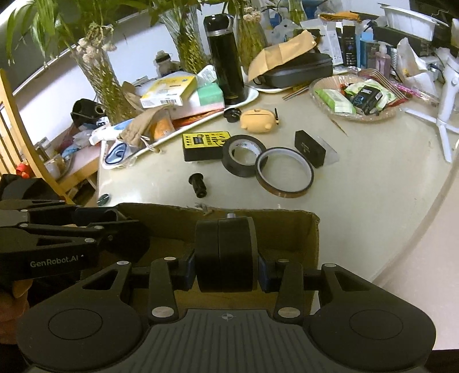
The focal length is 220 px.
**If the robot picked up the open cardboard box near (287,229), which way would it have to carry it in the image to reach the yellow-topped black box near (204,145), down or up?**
Up

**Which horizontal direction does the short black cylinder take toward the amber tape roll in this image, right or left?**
Right

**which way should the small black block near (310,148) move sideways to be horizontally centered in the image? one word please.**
Left

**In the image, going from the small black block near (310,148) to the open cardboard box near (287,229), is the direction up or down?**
Down

